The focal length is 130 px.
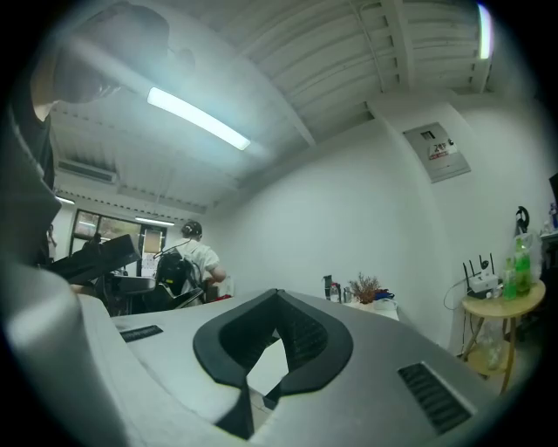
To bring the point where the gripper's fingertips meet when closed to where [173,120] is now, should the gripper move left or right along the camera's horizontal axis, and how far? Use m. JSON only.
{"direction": "left", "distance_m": 1.551}

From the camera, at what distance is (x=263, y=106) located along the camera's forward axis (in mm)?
1508

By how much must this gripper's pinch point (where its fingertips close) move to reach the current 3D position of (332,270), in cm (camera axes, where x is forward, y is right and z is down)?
(136.6, 68.8, 49.9)

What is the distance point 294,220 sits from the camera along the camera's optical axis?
6.461 ft

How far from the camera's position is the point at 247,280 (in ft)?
7.549

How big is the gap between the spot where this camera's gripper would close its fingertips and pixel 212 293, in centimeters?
353.1

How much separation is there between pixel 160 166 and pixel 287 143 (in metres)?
2.679

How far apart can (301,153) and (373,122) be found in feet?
4.272

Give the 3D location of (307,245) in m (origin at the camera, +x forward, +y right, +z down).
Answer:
(1.751, 0.424, 0.291)

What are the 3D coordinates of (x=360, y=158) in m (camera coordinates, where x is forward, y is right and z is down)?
(1.516, 1.154, -0.902)

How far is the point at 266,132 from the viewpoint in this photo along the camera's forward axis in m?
1.939

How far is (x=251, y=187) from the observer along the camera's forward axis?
2842 millimetres

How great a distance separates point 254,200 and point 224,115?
160.3 cm

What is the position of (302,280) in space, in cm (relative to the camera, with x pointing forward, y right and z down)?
(166.9, 35.9, 75.4)

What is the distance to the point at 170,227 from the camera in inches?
180.35

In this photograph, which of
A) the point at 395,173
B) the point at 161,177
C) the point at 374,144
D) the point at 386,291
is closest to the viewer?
the point at 386,291

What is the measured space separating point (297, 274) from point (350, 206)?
1127mm

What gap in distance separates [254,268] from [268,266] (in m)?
0.330

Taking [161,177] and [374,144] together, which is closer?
[374,144]

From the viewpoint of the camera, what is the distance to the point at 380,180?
131.8 centimetres

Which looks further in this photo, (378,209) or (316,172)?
(316,172)

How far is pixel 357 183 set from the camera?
149.8 centimetres

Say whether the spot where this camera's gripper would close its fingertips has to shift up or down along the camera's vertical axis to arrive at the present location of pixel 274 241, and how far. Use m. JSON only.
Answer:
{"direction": "down", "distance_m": 0.222}

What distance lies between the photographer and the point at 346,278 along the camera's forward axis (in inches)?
53.22

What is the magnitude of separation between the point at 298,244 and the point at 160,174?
3.334 m

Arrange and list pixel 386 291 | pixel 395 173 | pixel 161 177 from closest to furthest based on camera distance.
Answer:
1. pixel 386 291
2. pixel 395 173
3. pixel 161 177

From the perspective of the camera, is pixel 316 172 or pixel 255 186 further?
pixel 255 186
